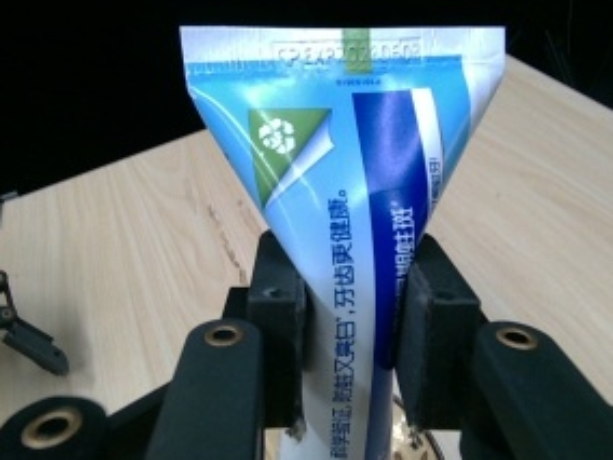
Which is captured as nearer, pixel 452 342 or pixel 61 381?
pixel 452 342

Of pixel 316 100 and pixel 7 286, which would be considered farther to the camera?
pixel 7 286

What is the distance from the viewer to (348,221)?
8.3cm

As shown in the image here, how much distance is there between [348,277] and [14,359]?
0.297 meters

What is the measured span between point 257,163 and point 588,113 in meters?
0.407

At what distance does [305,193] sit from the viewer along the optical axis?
0.083 meters

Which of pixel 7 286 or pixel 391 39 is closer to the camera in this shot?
pixel 391 39

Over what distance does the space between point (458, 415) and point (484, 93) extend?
5.7 centimetres

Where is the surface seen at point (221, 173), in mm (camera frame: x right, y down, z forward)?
(-72, -48, 396)

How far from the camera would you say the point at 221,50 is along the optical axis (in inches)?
3.21

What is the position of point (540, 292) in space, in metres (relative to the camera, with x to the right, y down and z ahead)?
(0.140, 0.037, 0.283)

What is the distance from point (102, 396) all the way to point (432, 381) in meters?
0.248

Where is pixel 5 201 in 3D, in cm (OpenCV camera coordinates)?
(-27.0, -2.5, 41.1)

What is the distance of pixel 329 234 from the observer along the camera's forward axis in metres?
0.083

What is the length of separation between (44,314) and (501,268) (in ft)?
1.005

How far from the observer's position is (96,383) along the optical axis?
27.6 centimetres

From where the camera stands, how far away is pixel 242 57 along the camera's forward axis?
0.082 m

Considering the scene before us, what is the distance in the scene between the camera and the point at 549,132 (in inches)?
15.15

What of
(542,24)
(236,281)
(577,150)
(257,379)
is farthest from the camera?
(542,24)

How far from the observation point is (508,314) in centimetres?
27.5

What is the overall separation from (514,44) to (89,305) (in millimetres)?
1153

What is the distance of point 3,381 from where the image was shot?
0.936 feet

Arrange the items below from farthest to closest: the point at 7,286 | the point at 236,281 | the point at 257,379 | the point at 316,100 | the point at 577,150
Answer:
the point at 577,150 → the point at 236,281 → the point at 7,286 → the point at 316,100 → the point at 257,379
